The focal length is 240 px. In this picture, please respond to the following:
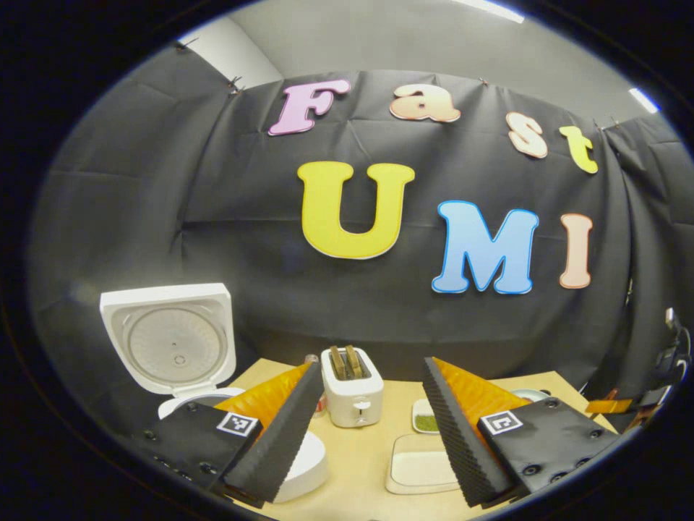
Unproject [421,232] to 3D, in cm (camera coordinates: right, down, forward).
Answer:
(22.4, -9.7, 66.4)

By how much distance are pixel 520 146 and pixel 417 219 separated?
20.62 inches

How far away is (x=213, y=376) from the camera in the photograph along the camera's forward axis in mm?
387

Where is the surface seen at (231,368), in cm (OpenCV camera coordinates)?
(-26.9, 27.1, 42.2)

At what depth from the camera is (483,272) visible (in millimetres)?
636

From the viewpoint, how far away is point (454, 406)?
0.252 ft

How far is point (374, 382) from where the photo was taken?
49.5cm

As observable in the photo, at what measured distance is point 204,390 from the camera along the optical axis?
1.183 ft

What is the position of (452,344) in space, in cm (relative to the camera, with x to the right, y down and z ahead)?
(35.2, 32.5, 67.8)

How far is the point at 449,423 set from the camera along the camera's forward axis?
0.231ft

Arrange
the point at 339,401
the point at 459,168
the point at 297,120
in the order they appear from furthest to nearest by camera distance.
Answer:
the point at 297,120 > the point at 459,168 > the point at 339,401

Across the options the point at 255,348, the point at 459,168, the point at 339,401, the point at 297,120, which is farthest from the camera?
the point at 255,348

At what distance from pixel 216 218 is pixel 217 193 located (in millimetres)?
113

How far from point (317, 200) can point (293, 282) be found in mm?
311

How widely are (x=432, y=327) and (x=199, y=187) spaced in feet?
3.523

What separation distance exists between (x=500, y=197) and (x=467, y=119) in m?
0.344

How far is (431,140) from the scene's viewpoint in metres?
0.621

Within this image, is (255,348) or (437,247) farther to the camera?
(255,348)

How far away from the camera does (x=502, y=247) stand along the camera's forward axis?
0.611m

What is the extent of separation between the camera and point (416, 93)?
2.006 feet

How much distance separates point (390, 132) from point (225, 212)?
2.156 feet

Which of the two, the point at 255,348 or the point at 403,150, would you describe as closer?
the point at 403,150
